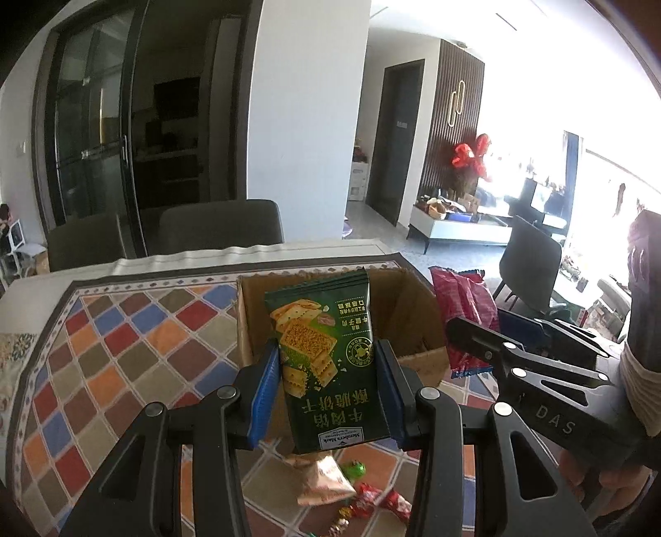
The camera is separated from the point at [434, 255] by 244 centimetres.
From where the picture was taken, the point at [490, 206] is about 272 centimetres away.
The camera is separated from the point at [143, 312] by 42 centimetres.
